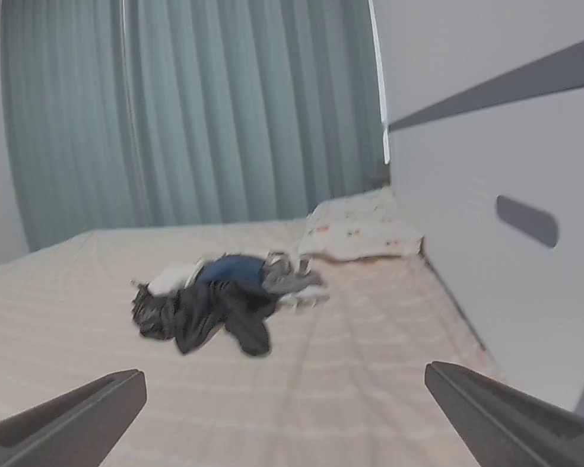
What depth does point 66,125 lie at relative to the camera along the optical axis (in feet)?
6.79

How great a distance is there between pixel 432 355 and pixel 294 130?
1615mm

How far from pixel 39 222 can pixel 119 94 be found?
1.55m

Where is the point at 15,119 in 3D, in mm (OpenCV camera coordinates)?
(-2608, -1052, 2127)

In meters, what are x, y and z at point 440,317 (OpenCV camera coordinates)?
(0.316, 0.179, 0.611)

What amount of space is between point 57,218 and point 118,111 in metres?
1.21

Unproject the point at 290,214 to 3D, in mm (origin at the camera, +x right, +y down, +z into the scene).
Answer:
(-9, -124, 2015)

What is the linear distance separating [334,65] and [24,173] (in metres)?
2.90

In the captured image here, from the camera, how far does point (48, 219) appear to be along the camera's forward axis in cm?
237.1

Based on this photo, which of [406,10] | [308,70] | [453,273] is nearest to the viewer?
[453,273]

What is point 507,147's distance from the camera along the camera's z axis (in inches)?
14.28

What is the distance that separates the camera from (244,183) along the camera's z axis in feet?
6.57

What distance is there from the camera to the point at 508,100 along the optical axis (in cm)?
34.0

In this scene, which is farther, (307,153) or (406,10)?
(307,153)

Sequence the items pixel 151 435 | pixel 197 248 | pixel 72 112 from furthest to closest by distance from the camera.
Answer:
1. pixel 72 112
2. pixel 197 248
3. pixel 151 435

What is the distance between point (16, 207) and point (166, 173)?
1.86 m

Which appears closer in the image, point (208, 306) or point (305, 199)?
point (208, 306)

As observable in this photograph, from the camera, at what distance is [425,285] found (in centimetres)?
75.5

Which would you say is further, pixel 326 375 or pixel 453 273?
pixel 453 273

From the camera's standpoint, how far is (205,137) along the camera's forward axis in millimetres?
1948

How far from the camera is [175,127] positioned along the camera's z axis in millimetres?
1955

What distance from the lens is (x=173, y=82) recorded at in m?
1.86

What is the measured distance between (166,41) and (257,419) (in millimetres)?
2250
